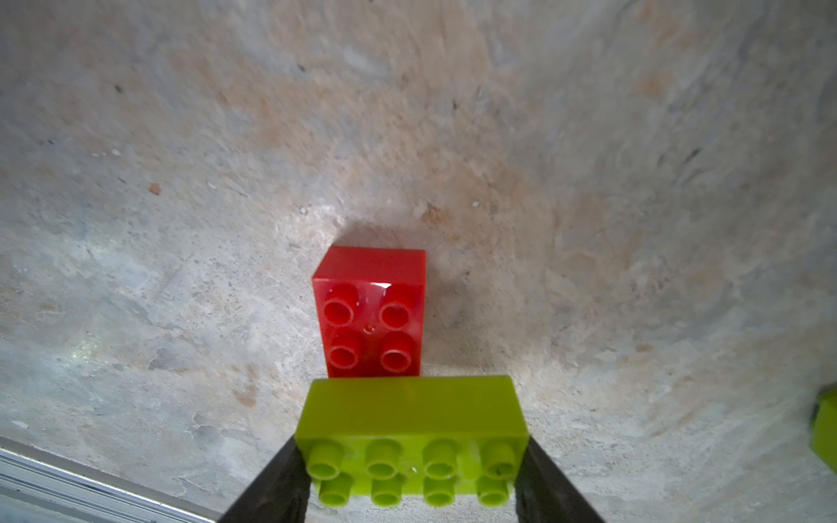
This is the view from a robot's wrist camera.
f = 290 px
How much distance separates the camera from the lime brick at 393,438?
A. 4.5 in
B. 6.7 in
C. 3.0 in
C.
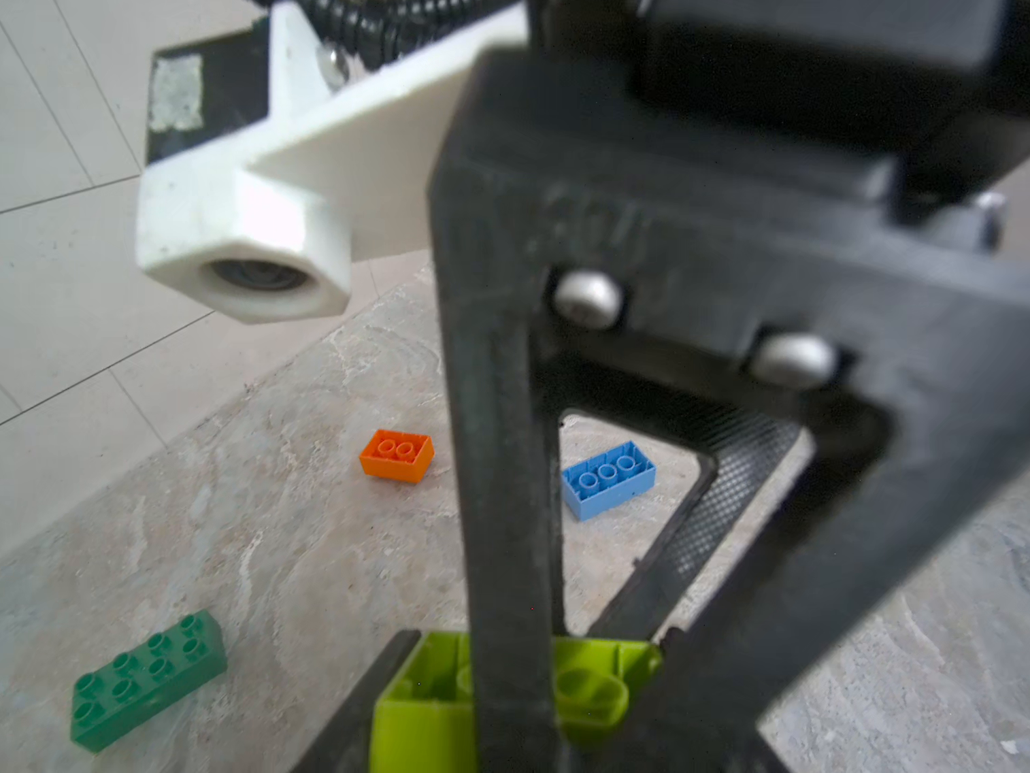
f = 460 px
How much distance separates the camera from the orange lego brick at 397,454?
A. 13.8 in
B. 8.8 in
A.
